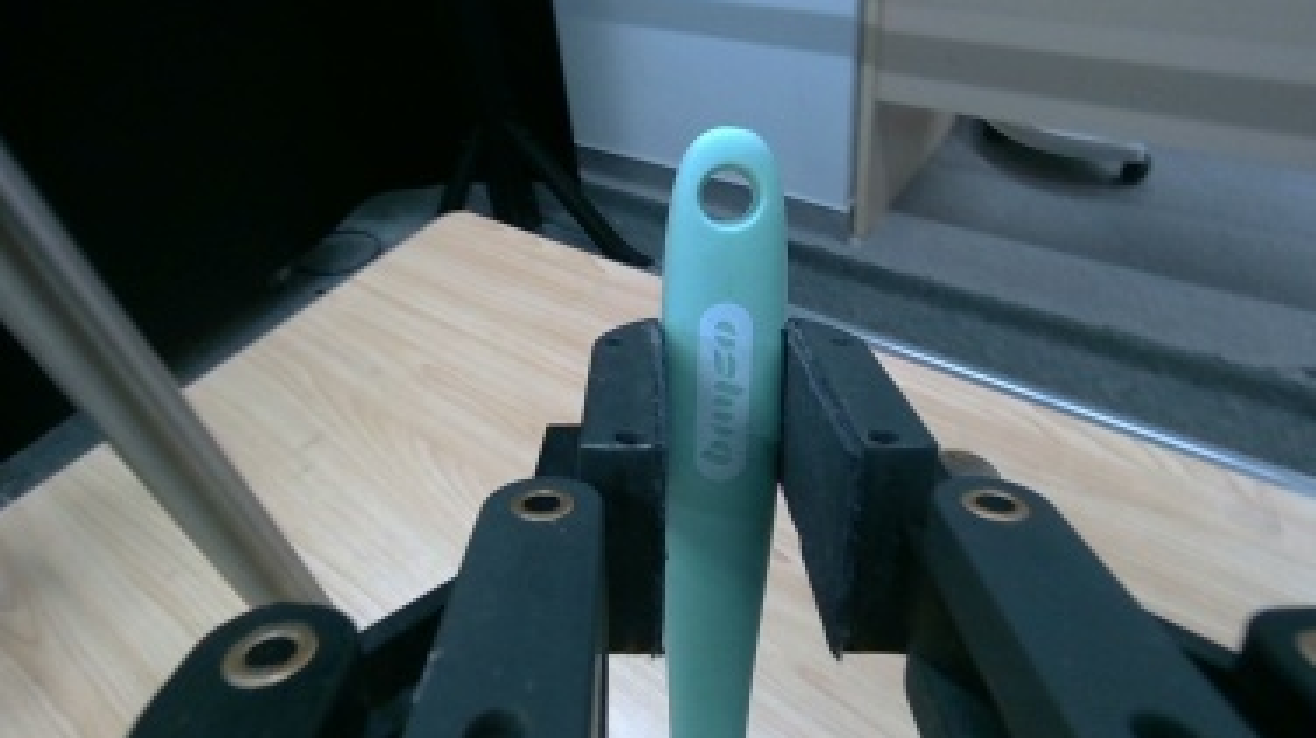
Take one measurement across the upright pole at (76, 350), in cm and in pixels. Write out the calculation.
Actual span ≈ 1.9 cm
Edges: (45, 373), (124, 316)
Span in the image = sqrt((124 - 45)^2 + (373 - 316)^2) = 97 px
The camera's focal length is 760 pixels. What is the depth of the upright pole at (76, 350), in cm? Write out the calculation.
Depth = focal length * actual span / span in the image = 760 * 1.9 / 97 = 14.9 cm
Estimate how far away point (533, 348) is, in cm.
60.1
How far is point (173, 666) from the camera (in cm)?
42.8
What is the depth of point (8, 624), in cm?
46.2
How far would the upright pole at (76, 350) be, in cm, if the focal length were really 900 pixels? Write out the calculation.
Depth = focal length * actual span / span in the image = 900 * 1.9 / 97 = 17.6 cm
